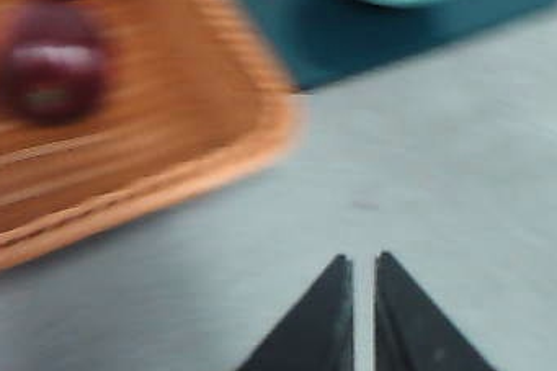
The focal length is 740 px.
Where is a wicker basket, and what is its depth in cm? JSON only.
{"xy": [195, 113], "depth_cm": 42.6}
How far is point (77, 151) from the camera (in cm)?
40.0
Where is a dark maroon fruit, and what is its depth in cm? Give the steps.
Pixel: (49, 59)
Opposite edges: (50, 4), (50, 123)
Span in the image = 123 - 4 = 119 px
Physical span ≈ 6.2 cm
Distance from the camera = focal length × physical span / span in the image = 740 × 6.2 / 119 = 38.6 cm
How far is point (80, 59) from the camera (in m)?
0.378
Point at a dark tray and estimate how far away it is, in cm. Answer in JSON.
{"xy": [329, 35], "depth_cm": 49.8}
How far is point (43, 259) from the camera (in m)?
0.368
